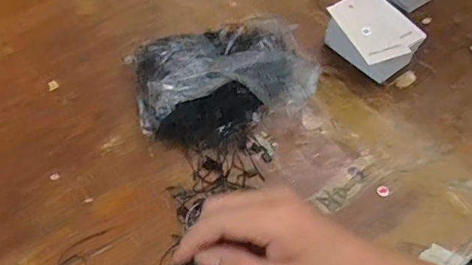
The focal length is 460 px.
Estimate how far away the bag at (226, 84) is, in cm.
44.8
